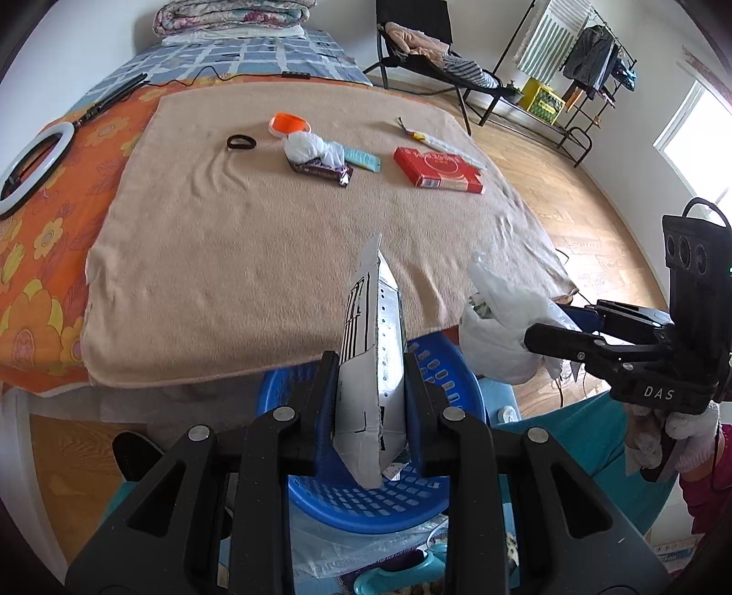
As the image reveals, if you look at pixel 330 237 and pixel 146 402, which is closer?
pixel 330 237

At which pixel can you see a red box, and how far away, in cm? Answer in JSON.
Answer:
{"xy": [437, 170], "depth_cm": 37.4}

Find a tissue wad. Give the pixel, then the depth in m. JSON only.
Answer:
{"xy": [307, 149], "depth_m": 0.295}

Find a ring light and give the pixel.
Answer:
(32, 170)

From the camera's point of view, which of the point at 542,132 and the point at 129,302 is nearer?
the point at 129,302

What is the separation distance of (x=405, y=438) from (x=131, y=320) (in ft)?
0.765

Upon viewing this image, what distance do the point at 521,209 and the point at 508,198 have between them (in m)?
0.032

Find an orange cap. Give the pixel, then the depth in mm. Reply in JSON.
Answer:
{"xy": [288, 122], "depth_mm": 320}

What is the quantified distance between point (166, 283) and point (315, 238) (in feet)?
0.493

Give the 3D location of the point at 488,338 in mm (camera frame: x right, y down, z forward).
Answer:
(74, 30, 158)

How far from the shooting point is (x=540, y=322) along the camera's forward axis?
14.2cm

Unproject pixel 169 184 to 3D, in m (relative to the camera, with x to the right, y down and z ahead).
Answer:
(-0.227, -0.120, 0.250)

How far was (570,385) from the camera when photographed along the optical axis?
67.7 centimetres

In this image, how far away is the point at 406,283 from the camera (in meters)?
0.279

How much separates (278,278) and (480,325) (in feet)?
0.556

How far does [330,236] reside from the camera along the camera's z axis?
0.911 ft

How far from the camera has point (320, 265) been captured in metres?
0.259

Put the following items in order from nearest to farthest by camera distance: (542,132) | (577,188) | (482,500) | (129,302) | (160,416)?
(482,500) < (129,302) < (160,416) < (577,188) < (542,132)

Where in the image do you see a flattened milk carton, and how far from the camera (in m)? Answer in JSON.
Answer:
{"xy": [373, 348], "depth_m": 0.096}

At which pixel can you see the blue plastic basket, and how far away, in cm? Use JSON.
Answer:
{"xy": [366, 504], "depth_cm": 26.8}

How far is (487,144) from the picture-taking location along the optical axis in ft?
4.543

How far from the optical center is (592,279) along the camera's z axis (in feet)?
3.413

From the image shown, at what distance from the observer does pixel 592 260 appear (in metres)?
1.134
